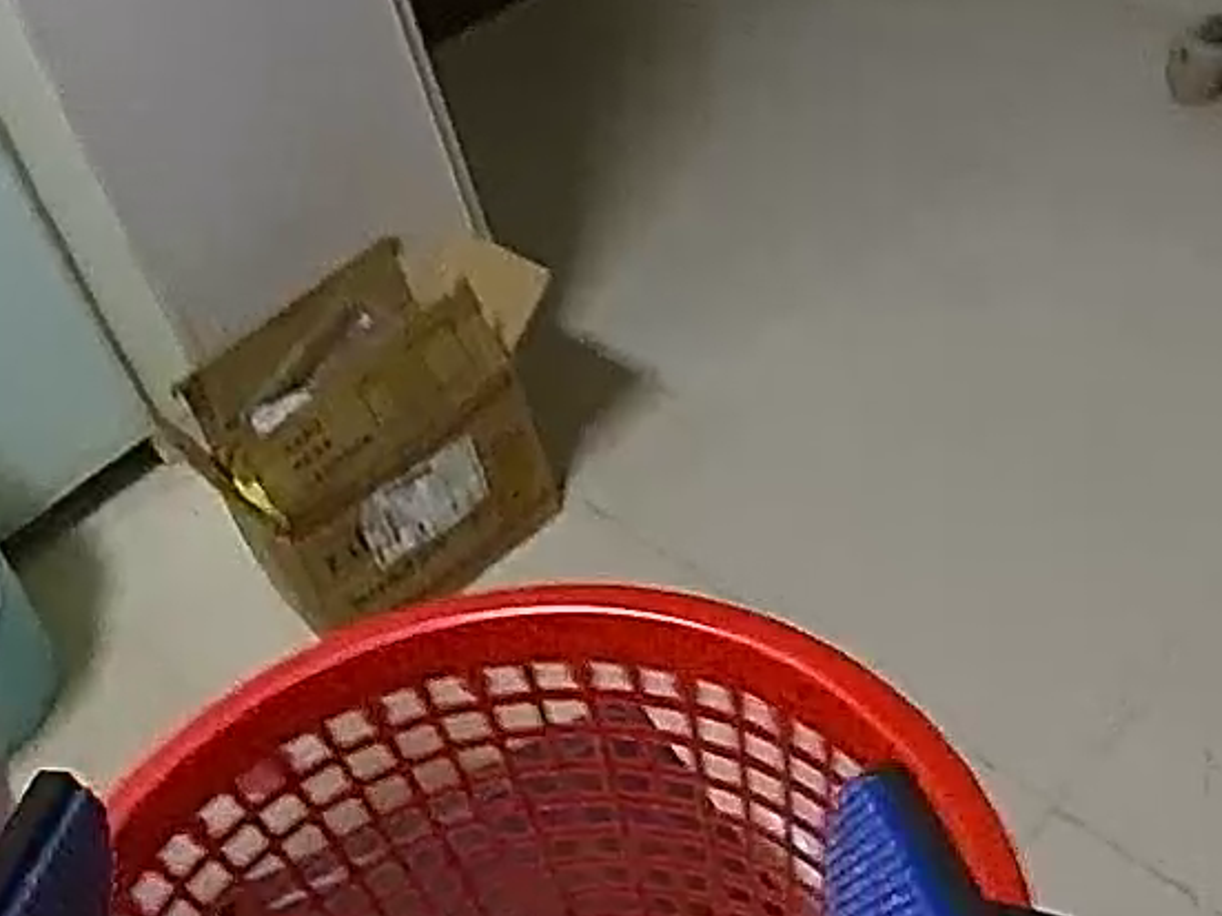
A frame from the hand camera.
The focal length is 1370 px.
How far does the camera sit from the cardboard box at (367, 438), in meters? 1.14
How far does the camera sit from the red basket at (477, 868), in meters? 0.34
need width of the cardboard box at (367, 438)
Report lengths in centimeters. 30
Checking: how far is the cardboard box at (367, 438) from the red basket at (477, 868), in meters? 0.81
